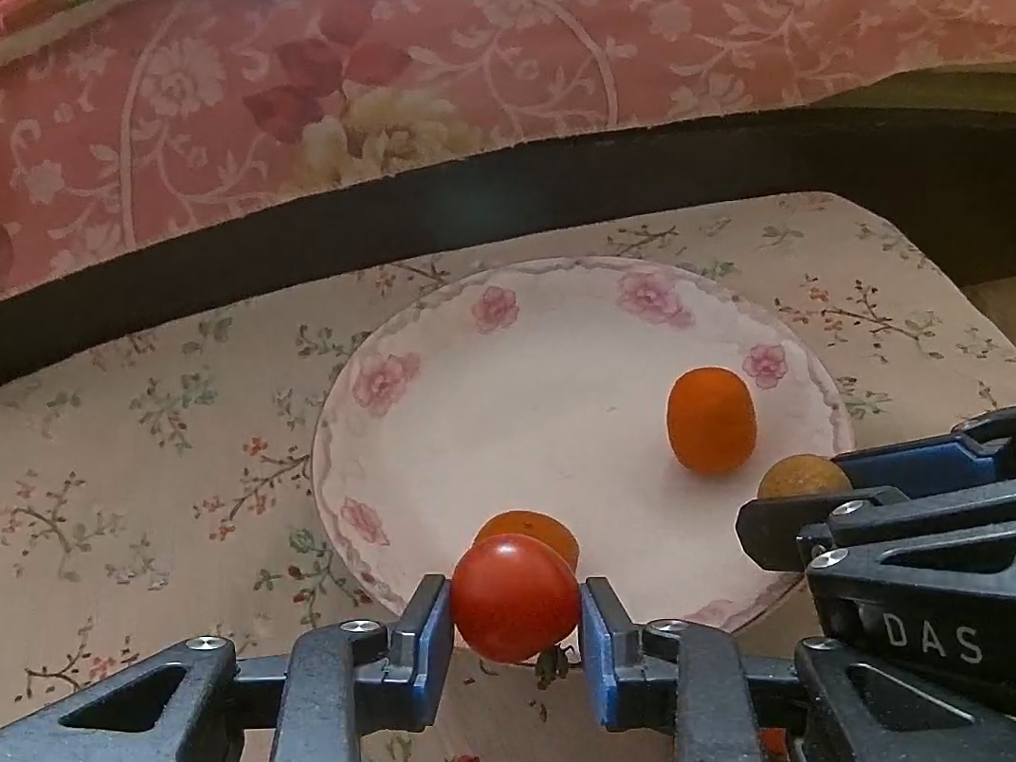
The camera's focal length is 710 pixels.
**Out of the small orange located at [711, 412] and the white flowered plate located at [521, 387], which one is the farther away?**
The white flowered plate is the farther one.

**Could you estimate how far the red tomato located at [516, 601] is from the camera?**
Looks like 14.0 cm.

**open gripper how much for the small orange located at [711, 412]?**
Approximately 3.1 cm.

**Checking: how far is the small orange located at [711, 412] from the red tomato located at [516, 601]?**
I'd say 11.3 cm.

